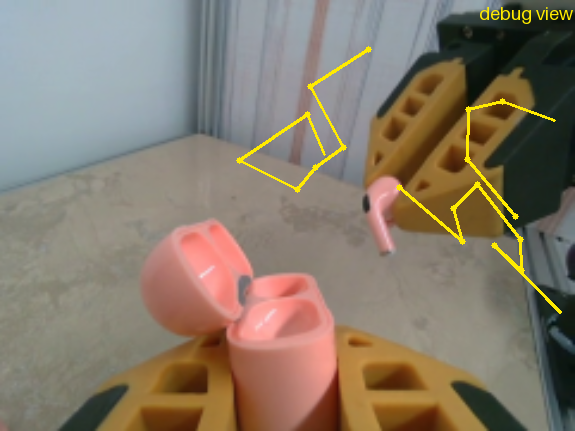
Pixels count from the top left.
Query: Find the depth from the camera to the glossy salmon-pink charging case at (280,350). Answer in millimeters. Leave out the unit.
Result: 59
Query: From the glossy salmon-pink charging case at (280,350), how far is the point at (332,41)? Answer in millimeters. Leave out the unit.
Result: 747
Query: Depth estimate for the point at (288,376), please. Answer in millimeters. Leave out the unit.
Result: 59
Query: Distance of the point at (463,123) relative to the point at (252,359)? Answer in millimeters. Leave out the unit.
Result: 115
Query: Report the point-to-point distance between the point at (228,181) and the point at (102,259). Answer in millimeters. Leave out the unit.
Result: 278
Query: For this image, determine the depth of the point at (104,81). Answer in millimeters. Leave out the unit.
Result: 683
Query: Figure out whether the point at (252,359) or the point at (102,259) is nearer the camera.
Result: point at (252,359)
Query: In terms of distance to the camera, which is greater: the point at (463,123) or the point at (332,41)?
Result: point at (332,41)
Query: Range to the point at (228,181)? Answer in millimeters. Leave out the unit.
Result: 640
